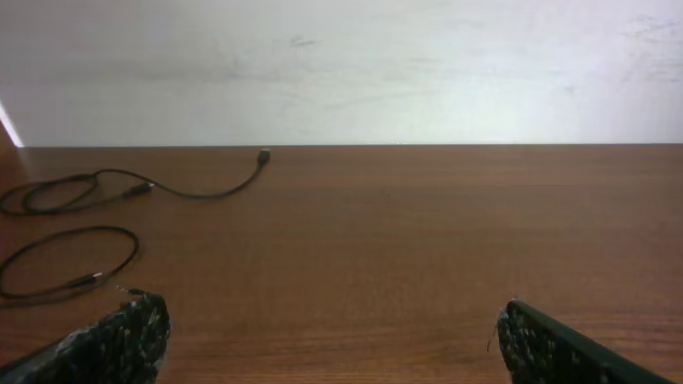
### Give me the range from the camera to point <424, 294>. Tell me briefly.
The camera is separated from point <424, 294> by 0.326 m.

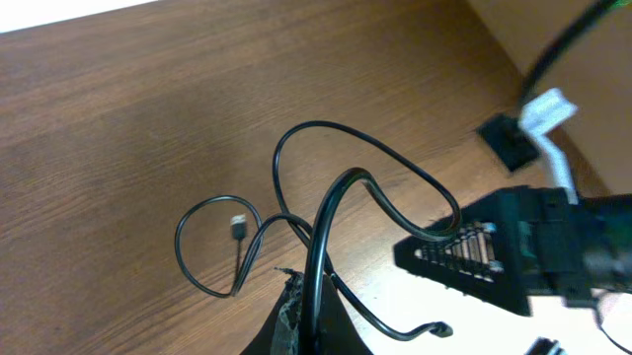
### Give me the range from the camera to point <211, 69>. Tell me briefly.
The camera is separated from point <211, 69> by 0.465 m.

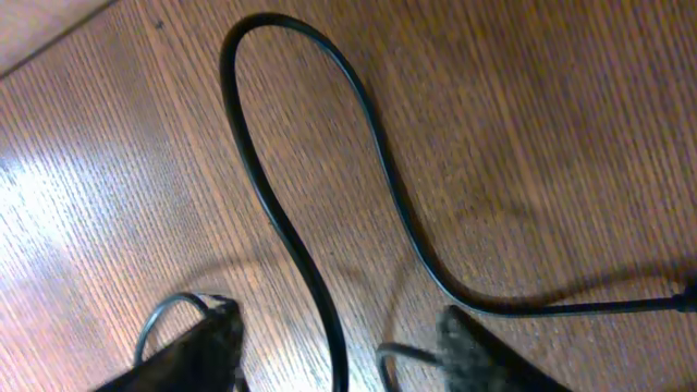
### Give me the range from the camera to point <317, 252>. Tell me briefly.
The camera is separated from point <317, 252> by 0.137 m.

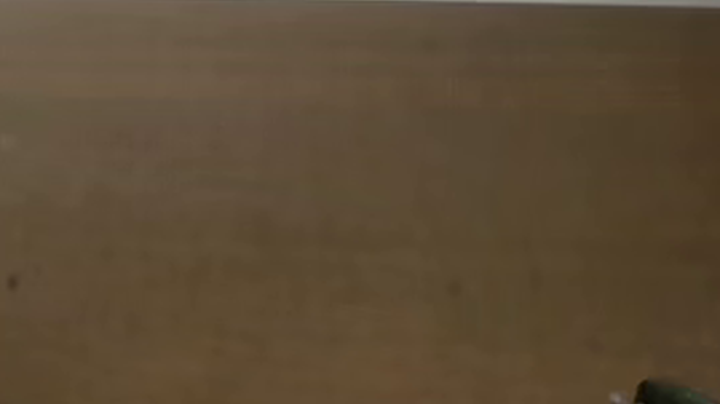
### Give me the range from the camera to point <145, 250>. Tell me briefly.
The camera is separated from point <145, 250> by 0.381 m.

